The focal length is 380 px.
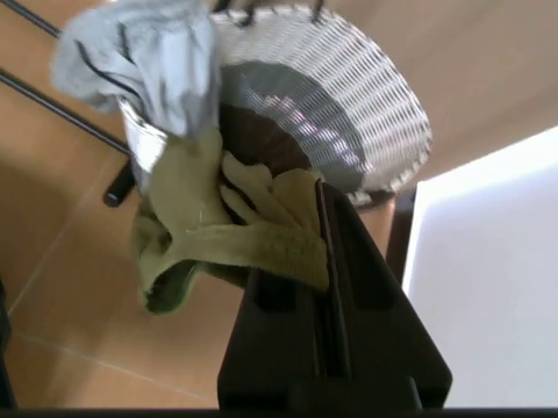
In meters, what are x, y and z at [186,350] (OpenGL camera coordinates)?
(-0.190, -0.291, -0.782)

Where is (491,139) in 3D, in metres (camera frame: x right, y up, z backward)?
(0.537, 0.175, -0.952)

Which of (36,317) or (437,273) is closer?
(36,317)

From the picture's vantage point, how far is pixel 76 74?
0.43 metres

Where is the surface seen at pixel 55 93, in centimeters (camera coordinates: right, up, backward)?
(-44.0, 22.7, -74.2)

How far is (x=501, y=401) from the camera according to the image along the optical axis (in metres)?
0.69

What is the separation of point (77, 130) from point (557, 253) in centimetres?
97.7

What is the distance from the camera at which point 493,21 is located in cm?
76.0

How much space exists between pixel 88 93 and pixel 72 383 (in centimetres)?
51.1

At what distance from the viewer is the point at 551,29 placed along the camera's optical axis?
0.73m

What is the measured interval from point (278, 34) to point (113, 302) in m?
0.57

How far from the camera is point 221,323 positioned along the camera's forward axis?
83.5cm

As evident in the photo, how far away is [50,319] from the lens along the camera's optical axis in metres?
0.67

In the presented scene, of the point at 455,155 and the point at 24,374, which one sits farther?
the point at 455,155

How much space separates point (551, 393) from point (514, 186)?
0.45m

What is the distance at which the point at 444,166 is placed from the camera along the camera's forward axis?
1.09 meters

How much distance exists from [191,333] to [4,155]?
1.614 ft

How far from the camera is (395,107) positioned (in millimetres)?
700

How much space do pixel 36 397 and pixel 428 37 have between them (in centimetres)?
103.2

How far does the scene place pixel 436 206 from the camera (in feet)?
3.48

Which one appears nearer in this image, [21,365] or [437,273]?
[21,365]
